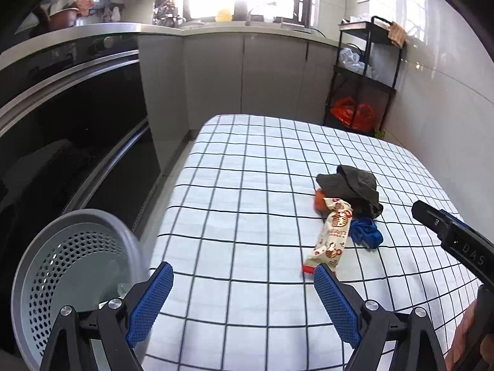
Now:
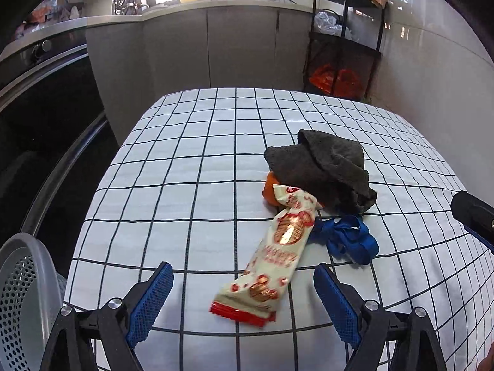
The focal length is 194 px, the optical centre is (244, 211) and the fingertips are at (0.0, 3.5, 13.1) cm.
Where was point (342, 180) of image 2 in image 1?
[364, 197]
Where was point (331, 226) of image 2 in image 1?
[354, 224]
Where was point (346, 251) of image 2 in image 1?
[363, 239]
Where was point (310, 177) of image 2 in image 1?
[345, 195]
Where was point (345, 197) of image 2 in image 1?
[365, 209]
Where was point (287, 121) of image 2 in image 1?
[321, 153]
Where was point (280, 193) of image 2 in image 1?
[328, 202]
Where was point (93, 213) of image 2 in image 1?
[180, 202]
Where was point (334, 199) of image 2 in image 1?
[357, 208]
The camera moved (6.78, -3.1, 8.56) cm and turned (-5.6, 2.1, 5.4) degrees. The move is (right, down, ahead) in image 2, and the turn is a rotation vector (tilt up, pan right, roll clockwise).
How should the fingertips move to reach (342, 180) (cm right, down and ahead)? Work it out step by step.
In image 1: (364, 197)
Lens distortion: too large to triangulate
Estimated depth ≈ 13.8 cm
Right of the camera ≈ 7.8 cm
Down from the camera ≈ -2.5 cm
From the fingertips = (right, down, depth) - fingertips = (7.8, -2.5, 13.8) - (0.0, 3.5, 13.1) = (7.8, -6.0, 0.7) cm
Would the fingertips close on that exact spot? no
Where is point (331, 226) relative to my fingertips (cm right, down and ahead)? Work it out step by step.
In image 1: (354, 224)
Lens distortion: significant, but it mostly cancels in the depth
Corrected for the turn = (354, 224) rotated by (5.6, -2.1, -5.4) degrees = (345, 195)
Parallax in y = 195 - 226 = -31 px
Pixels from centre = 195 - 211 = -16 px
Depth = (focal length × move down - pixels from centre × move ahead) / parallax = (194 × (-3.1) - (-16) × 8.56) / (-31) = (-601.4 - (-136.96)) / (-31) = -464.44 / (-31) = 15.0 cm
Right of the camera ≈ 7.3 cm
Down from the camera ≈ 1.3 cm
From the fingertips = (right, down, depth) - fingertips = (7.3, 1.3, 15.0) - (0.0, 3.5, 13.1) = (7.3, -2.2, 1.9) cm
Would the fingertips close on that exact spot? no
